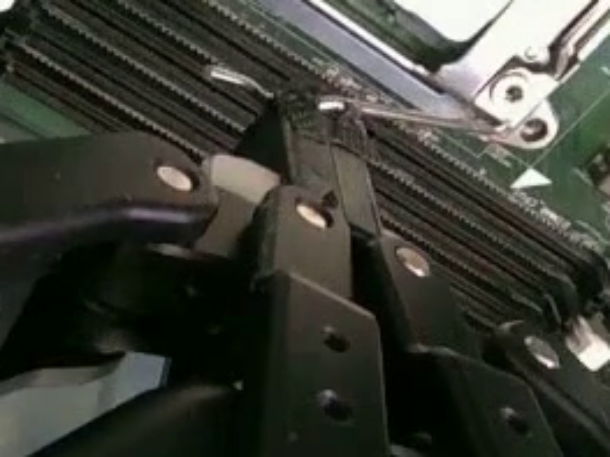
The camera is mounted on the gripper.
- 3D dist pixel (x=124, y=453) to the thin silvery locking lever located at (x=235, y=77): 122 millimeters.
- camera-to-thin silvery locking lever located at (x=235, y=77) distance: 186 millimeters.
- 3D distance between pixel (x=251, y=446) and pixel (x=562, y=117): 138 millimeters.
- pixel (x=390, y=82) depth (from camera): 188 millimeters.
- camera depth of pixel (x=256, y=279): 102 millimeters.
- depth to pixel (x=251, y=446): 75 millimeters.
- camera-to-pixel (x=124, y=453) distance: 75 millimeters.
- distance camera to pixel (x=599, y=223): 209 millimeters.
